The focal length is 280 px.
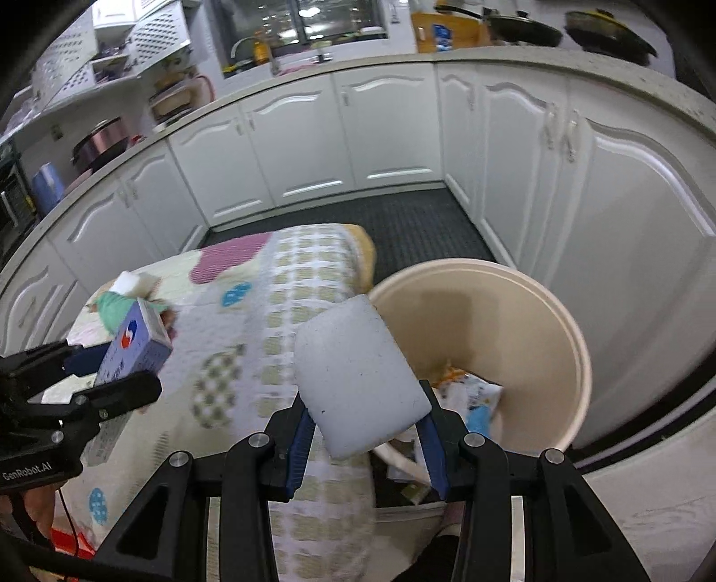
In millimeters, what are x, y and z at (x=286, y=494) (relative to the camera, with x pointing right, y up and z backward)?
(-20, -49, -64)

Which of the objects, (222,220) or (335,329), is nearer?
(335,329)

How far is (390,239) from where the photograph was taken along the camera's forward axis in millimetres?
1113

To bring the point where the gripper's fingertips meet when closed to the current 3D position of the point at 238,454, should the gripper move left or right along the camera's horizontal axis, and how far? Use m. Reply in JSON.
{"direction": "left", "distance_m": 0.037}

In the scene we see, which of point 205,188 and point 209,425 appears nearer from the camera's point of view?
point 209,425

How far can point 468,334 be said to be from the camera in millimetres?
398

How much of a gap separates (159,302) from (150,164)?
119.6 centimetres

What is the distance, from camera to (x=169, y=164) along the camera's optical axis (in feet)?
3.35

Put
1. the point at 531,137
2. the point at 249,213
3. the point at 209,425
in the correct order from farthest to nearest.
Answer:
the point at 249,213 → the point at 531,137 → the point at 209,425

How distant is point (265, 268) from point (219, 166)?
131.8 cm

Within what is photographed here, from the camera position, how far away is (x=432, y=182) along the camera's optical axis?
4.308 ft

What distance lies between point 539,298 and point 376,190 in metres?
1.26

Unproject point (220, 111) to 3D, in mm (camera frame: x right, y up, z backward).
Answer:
(-667, 994, -917)

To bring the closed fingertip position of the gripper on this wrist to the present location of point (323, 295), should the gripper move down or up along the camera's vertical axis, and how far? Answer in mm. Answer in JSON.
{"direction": "up", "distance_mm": 56}

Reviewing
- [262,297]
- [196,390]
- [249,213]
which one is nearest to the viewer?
[196,390]

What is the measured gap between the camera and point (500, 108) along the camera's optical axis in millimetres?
516

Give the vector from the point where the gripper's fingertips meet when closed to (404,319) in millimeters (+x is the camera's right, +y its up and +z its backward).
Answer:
(58, 35, -232)

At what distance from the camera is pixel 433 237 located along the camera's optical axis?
1071 mm

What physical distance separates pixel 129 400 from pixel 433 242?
1091 mm

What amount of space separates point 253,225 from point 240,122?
23.67 inches

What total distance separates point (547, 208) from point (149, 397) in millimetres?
718

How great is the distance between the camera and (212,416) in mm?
178

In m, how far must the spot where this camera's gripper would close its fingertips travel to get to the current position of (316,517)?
0.08

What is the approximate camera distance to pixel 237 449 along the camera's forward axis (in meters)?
0.07

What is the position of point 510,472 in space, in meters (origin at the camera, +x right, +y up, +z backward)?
(0.045, -0.045, -0.064)

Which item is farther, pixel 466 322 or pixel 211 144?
pixel 211 144

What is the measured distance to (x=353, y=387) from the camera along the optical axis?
9.7 cm
